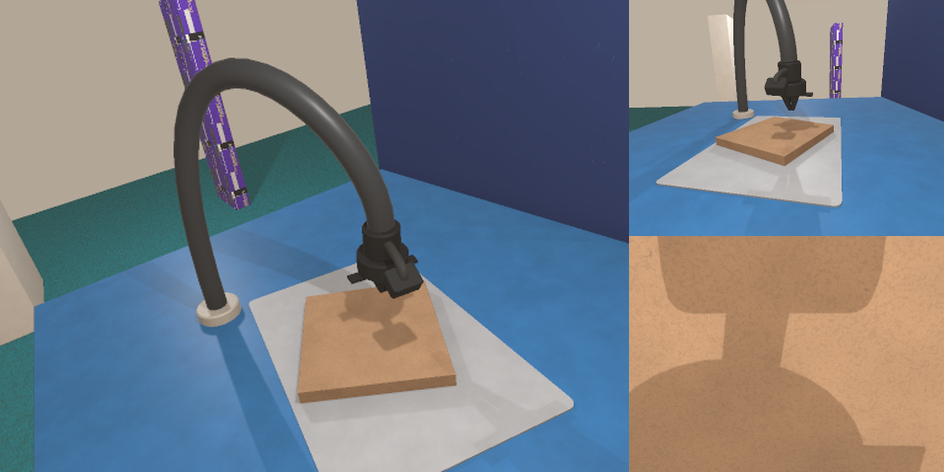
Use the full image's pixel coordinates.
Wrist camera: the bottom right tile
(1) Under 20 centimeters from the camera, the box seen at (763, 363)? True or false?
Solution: true
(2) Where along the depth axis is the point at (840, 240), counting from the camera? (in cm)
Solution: 12.9 centimeters
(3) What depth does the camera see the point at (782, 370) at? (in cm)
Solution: 15.3 centimeters
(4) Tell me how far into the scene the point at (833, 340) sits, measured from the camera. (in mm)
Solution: 147 millimeters
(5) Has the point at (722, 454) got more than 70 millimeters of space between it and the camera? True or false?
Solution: true
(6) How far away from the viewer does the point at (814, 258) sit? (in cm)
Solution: 13.2 centimeters
